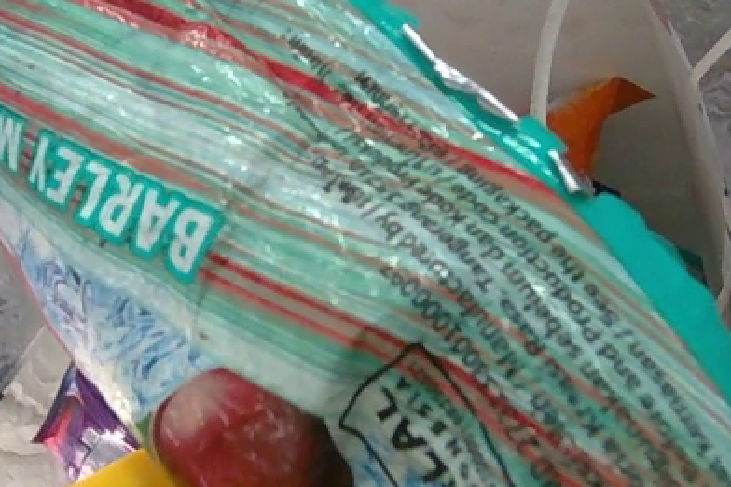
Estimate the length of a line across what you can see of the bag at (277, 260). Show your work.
Physical size ≈ 4.6 cm
Edge pixels: (108, 401), (485, 89)
Size in the image = √((485 - 108)² + (401 - 89)²) = 489 px
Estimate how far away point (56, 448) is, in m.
0.565
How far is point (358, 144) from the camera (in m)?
0.063
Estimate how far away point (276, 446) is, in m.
0.060
